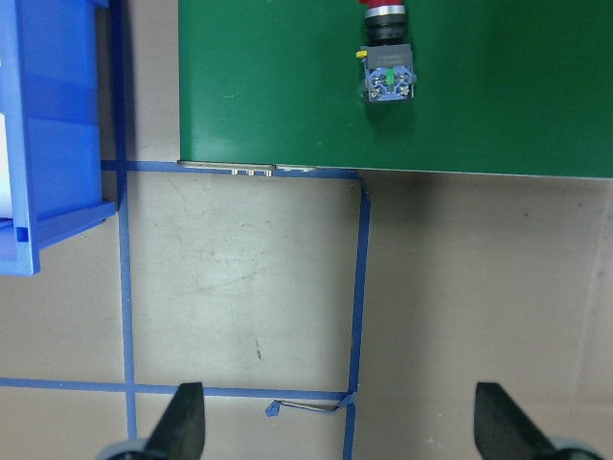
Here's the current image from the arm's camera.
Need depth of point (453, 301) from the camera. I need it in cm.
45.7 cm
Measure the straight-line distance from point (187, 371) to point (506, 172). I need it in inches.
14.5 in
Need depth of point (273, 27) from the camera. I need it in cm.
34.1 cm
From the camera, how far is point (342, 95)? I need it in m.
0.350 m
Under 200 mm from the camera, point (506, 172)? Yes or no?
no
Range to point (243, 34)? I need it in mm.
342 mm
